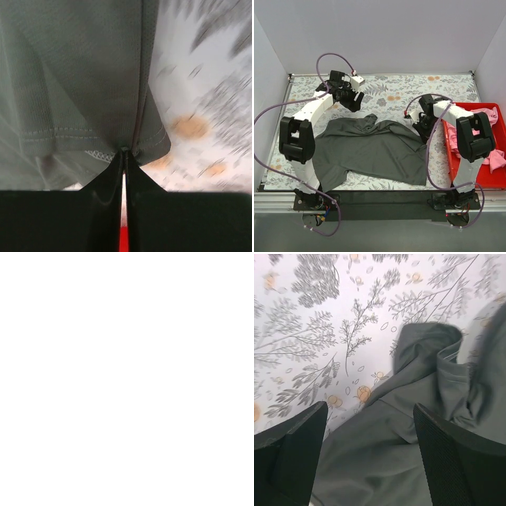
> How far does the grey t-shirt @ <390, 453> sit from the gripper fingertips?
13.5 centimeters
